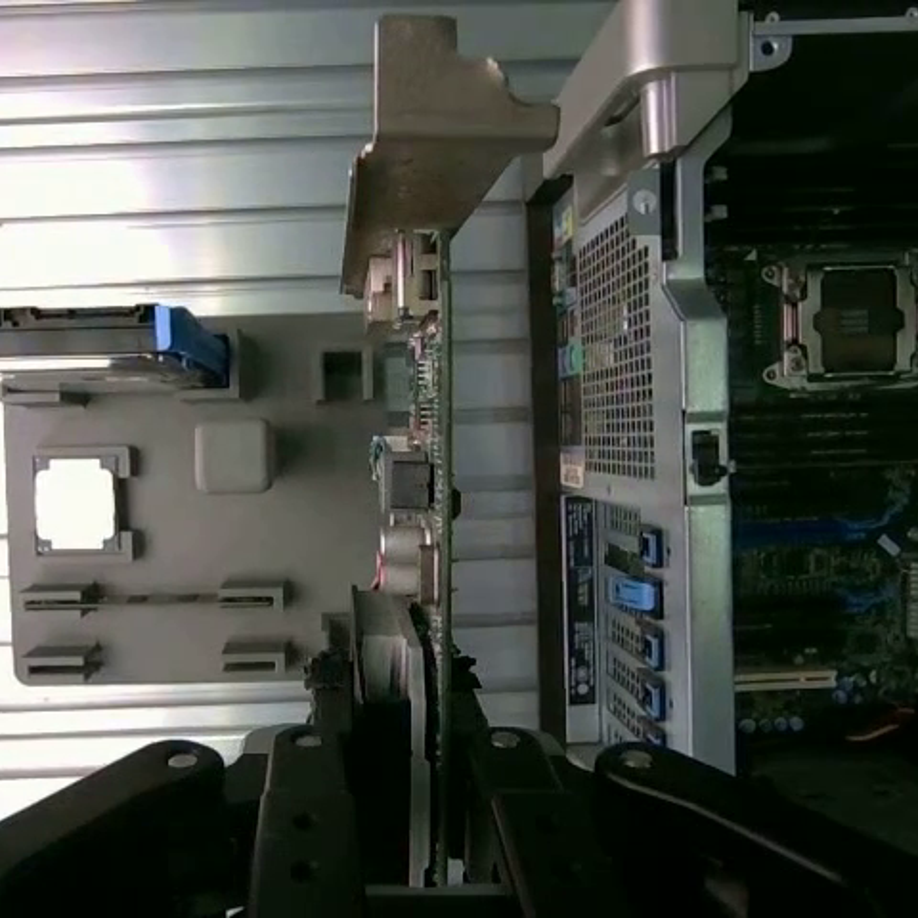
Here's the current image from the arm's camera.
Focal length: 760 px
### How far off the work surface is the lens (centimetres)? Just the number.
42.8

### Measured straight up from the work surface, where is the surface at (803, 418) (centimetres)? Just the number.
0.0

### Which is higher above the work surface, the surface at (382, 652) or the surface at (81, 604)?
surface at (382, 652)

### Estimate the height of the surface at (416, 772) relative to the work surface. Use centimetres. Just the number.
30.8

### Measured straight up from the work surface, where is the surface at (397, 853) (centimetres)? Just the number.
30.8

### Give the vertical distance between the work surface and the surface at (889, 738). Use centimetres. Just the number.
3.4

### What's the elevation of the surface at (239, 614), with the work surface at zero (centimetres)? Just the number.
0.0

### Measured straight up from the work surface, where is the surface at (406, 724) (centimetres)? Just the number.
30.6

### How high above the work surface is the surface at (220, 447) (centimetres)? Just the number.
14.0

